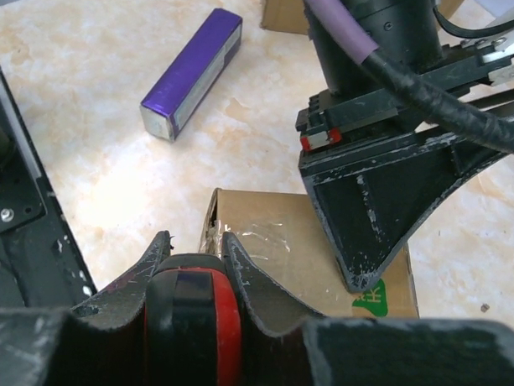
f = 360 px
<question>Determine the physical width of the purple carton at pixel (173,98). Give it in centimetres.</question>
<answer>Best guess: 5.6 cm.</answer>
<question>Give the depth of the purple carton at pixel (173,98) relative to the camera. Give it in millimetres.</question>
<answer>Its depth is about 409 mm.</answer>
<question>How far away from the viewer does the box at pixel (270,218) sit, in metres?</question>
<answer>Its depth is about 0.227 m.</answer>
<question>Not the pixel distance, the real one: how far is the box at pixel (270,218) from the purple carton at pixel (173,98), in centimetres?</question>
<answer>Somewhere around 23.2 cm.</answer>
